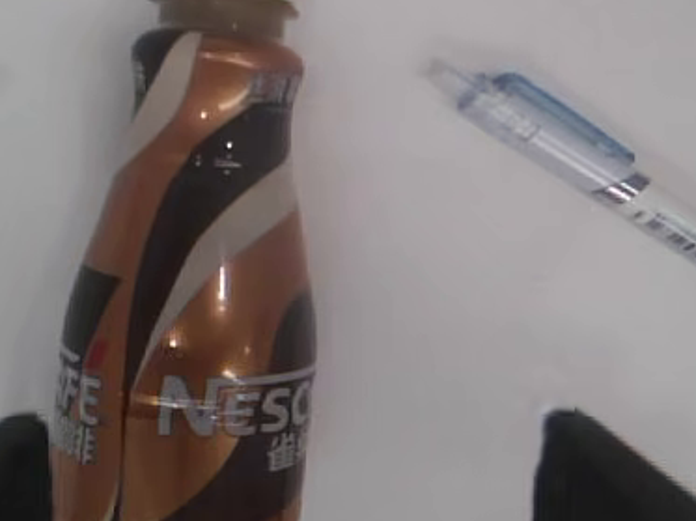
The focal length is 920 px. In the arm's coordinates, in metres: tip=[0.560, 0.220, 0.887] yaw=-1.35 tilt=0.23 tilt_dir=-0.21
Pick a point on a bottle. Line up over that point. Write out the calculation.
Bottle: pixel (204, 361)
Going straight down, the gripper lands at: (257, 340)
Gap right in the picture ~ -0.011 m
Gap up in the picture ~ -0.004 m
Picture right, in the arm's axes = (cos(yaw), sin(yaw)) = (cos(-1.35), sin(-1.35)) = (0.219, -0.976)
Picture up, in the arm's axes = (-sin(yaw), cos(yaw)) = (0.976, 0.219)
Move = gap right * picture right + gap up * picture up = -0.011 * (0.219, -0.976) + (-0.004) * (0.976, 0.219) = (-0.006, 0.010) m
Target = tip + move = (0.560, 0.220) + (-0.006, 0.010) = (0.554, 0.230) m
Distance to move = sqrt((-0.006)**2 + 0.010**2) = 0.012 m
Lined up before the move (within 0.02 m)? 0.012 < 0.02, so yes
